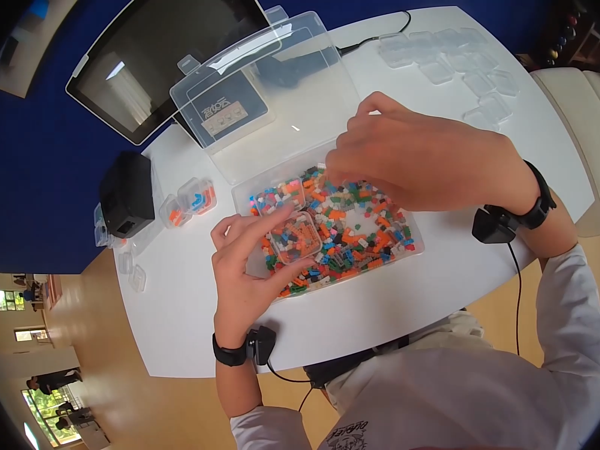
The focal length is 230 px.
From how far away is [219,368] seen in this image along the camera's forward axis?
304mm

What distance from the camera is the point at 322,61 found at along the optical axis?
0.352 meters

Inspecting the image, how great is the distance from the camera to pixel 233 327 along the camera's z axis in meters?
0.264

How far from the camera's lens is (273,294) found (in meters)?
0.263

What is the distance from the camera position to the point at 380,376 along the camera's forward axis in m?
0.302

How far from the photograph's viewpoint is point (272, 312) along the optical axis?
0.341 m

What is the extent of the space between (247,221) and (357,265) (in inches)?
6.17

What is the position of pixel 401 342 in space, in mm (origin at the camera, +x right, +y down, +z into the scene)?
(183, 215, 349)

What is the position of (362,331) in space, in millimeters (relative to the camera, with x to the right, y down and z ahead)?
(90, 155, 299)

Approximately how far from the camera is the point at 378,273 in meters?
0.293

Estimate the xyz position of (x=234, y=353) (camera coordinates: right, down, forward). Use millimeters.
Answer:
(-91, 177, 272)

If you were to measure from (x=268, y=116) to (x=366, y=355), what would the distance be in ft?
1.599

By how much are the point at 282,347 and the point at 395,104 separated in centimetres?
36.5

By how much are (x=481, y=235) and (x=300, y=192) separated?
25.1 centimetres

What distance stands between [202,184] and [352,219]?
0.273 m

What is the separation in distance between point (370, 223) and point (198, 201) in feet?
0.946

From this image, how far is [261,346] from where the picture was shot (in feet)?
0.971

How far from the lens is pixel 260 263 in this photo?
338 mm
